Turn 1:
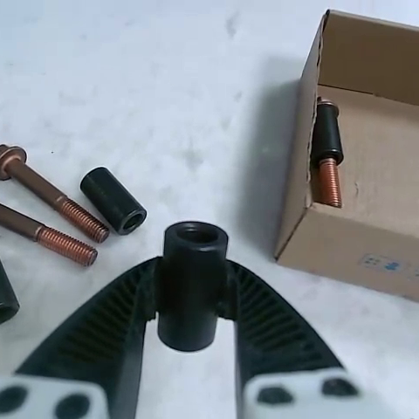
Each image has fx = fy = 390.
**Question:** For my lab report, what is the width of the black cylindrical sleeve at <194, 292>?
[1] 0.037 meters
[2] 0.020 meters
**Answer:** 2

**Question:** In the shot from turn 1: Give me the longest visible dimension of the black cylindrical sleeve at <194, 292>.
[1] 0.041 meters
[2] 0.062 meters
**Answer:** 1

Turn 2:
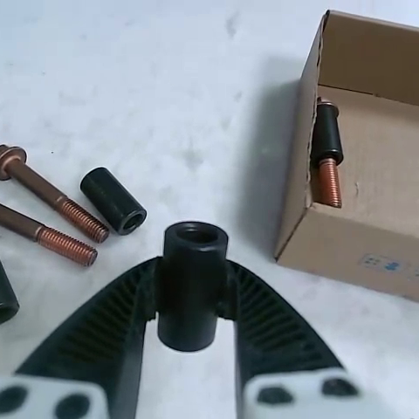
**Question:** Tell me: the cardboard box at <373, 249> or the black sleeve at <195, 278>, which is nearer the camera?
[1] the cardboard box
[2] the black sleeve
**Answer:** 2

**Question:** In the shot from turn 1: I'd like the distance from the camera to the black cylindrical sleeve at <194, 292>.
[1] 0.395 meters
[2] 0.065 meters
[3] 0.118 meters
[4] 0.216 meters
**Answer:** 3

